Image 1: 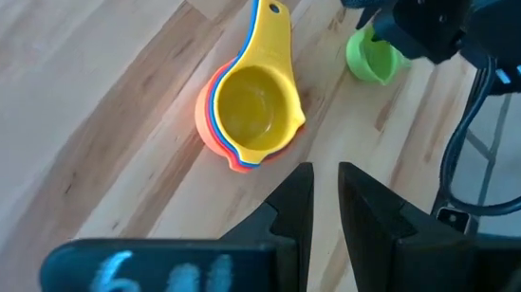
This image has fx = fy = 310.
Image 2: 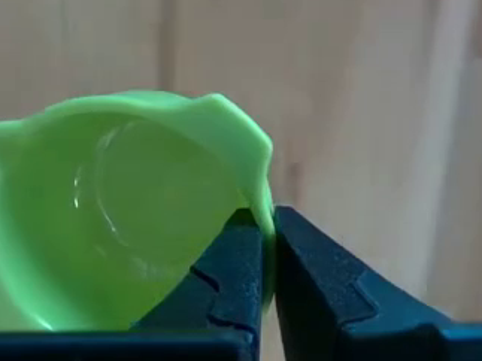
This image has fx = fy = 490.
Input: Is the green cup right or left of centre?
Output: Left
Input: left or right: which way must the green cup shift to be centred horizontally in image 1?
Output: Left
